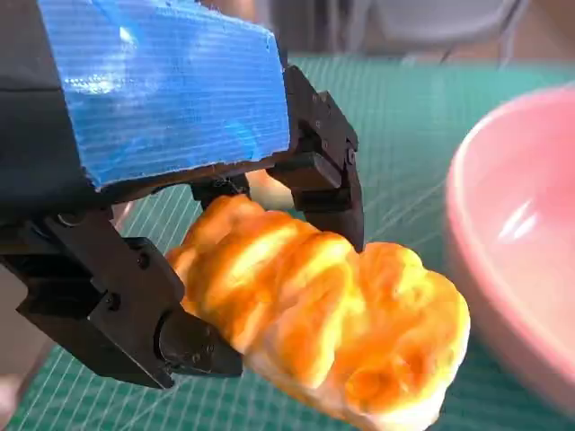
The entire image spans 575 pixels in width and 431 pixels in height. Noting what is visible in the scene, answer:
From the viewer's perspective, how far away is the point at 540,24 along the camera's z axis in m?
1.79

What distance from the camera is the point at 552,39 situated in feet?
5.56
